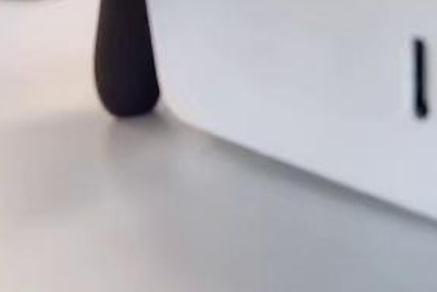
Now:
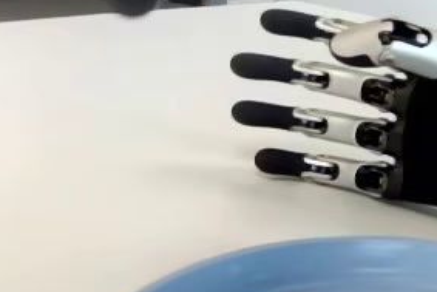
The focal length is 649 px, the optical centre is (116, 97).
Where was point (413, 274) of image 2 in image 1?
out of view
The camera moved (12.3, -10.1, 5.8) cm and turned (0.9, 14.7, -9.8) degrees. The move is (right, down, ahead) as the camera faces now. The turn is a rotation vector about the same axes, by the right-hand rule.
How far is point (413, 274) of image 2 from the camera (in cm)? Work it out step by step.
In image 1: out of view, so can't triangulate
Estimated depth ≈ 17.0 cm
